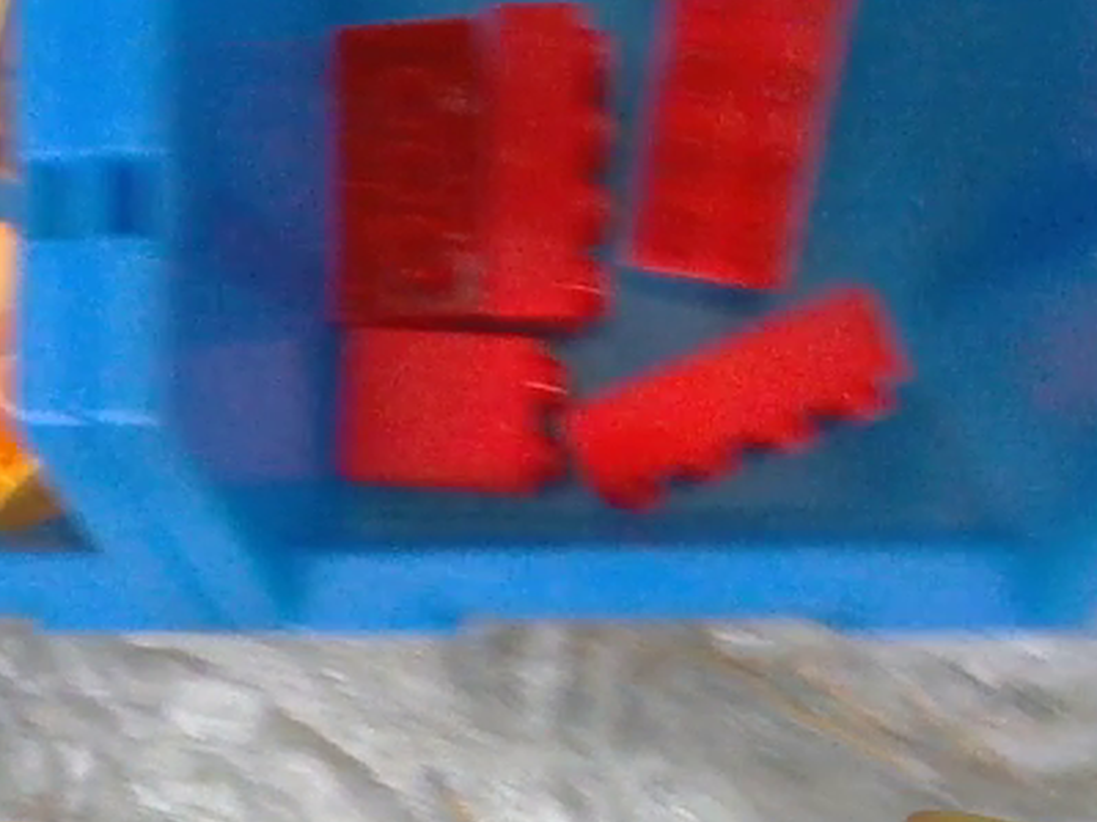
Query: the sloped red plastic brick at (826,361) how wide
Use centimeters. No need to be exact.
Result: 2 cm
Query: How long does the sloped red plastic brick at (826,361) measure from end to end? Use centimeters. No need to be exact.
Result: 7 cm
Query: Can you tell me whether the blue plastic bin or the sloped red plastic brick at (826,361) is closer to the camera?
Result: the blue plastic bin
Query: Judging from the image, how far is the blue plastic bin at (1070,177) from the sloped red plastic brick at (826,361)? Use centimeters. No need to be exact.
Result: 6 cm
